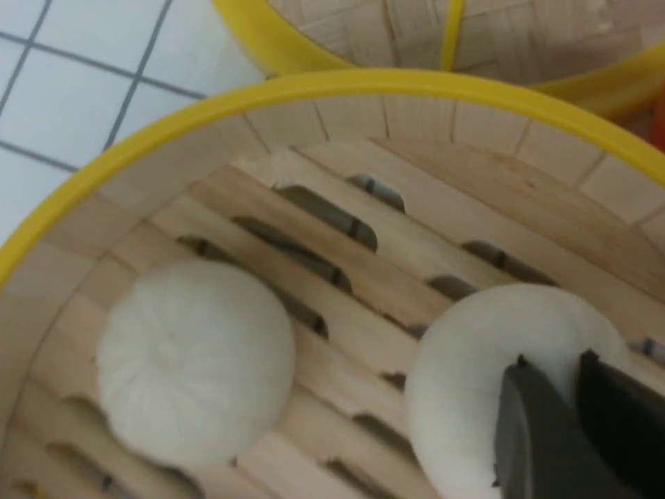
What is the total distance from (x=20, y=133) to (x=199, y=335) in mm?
146

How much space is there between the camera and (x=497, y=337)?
0.127m

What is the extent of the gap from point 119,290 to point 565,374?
0.433 ft

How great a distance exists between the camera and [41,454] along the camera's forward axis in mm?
186

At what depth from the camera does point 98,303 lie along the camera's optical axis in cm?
19.2

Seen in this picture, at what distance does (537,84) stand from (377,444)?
0.391 feet

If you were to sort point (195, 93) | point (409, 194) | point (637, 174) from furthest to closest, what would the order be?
point (195, 93) → point (409, 194) → point (637, 174)

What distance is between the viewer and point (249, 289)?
0.550 feet

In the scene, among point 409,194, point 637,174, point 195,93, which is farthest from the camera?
point 195,93

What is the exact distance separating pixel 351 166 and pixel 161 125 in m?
0.058

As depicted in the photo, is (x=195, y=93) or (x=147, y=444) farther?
(x=195, y=93)

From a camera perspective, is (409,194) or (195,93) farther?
(195,93)

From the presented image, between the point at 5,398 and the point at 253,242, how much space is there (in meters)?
0.084

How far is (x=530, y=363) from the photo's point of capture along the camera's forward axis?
0.121m

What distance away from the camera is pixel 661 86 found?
186 millimetres

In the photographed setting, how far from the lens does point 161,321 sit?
15.9 cm

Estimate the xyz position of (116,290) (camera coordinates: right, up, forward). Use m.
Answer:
(-0.067, -0.013, 0.192)

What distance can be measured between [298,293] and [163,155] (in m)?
0.056

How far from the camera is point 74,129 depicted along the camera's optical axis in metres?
0.245

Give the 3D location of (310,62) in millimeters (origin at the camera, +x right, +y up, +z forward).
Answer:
(-7, 62, 209)

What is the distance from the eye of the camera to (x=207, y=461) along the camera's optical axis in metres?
0.164

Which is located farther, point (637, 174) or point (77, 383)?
point (77, 383)

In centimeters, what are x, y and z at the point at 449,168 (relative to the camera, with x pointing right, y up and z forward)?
(3.4, 2.4, 18.6)
